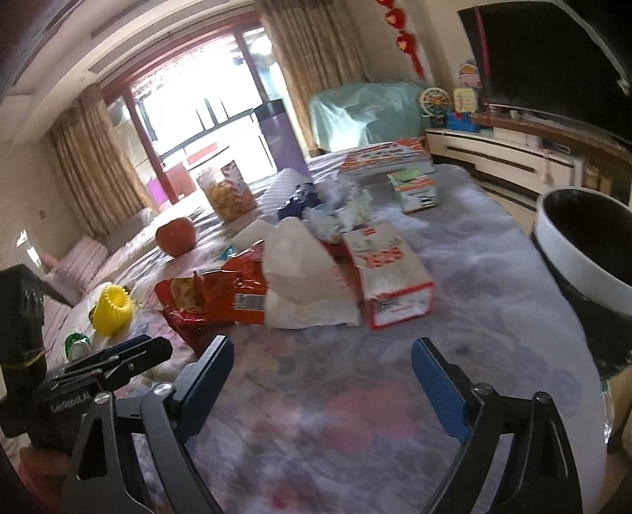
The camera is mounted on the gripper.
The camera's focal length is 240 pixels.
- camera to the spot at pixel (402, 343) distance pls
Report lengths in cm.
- 14.4 cm
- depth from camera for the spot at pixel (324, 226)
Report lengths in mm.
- 208 mm
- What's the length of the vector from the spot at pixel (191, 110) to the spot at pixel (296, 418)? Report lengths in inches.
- 142.7 in
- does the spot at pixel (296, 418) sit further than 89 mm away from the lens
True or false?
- true
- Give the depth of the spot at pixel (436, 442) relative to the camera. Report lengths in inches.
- 3.5 in
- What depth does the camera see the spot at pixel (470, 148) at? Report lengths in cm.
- 114.8 cm
